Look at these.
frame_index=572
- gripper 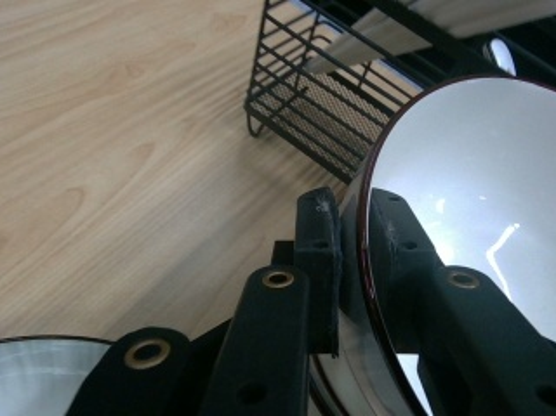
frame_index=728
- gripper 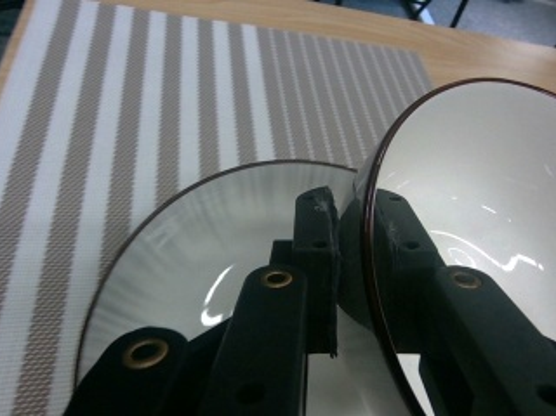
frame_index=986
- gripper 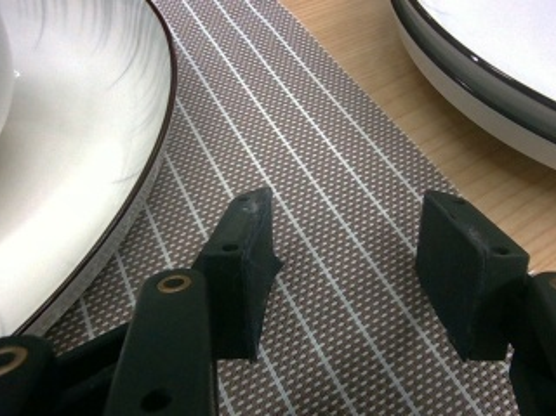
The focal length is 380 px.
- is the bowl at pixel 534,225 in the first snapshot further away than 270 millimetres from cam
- No
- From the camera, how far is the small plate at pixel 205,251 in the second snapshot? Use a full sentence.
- The small plate at pixel 205,251 in the second snapshot has a depth from the camera of 184 millimetres.
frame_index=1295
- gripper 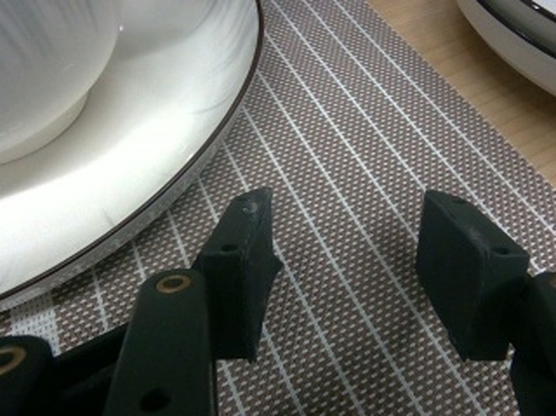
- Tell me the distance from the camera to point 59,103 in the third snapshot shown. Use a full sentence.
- The camera is separated from point 59,103 in the third snapshot shown by 143 millimetres.
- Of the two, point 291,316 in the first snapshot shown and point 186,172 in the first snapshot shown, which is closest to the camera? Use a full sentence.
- Measured from the camera, the closer of point 291,316 in the first snapshot shown and point 186,172 in the first snapshot shown is point 291,316 in the first snapshot shown.
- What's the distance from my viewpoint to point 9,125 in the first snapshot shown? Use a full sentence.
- The distance between the lens and point 9,125 in the first snapshot shown is 233 millimetres.
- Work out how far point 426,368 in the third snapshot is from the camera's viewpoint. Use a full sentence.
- Point 426,368 in the third snapshot has a depth from the camera of 91 millimetres.
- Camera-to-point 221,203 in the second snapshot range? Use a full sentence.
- The estimated depth of point 221,203 in the second snapshot from the camera is 186 millimetres.
